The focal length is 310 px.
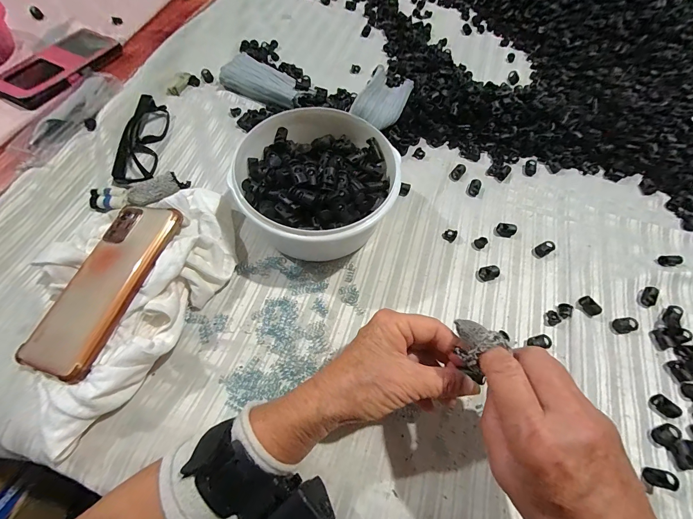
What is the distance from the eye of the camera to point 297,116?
0.334 metres

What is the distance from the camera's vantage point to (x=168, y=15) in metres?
0.556

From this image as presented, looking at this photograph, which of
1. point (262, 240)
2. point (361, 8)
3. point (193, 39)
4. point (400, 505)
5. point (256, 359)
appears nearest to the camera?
point (400, 505)

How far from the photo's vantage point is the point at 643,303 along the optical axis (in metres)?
0.336

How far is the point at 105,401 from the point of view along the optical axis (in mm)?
239

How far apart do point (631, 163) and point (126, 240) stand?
60.2cm

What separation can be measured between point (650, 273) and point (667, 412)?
148 millimetres

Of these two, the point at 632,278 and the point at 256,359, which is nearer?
the point at 256,359

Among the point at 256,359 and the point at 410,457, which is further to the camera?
the point at 256,359

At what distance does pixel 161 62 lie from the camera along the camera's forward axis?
47.2 cm

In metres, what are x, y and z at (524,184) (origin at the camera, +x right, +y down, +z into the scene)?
(0.230, -0.097, 0.406)

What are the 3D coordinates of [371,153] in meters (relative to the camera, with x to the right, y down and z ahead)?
(0.027, -0.113, 0.336)

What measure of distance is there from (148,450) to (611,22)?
33.31 inches

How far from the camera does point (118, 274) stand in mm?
276

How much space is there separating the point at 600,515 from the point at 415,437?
0.447ft

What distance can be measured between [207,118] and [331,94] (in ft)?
0.575

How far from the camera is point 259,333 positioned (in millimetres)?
301

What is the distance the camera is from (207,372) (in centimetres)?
28.2

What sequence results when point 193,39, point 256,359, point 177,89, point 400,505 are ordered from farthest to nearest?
point 193,39
point 177,89
point 256,359
point 400,505

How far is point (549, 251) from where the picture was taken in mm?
360

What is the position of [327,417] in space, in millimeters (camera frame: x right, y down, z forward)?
(-12, 104, 205)

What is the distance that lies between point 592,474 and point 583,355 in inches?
7.17

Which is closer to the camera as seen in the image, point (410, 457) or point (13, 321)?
point (410, 457)
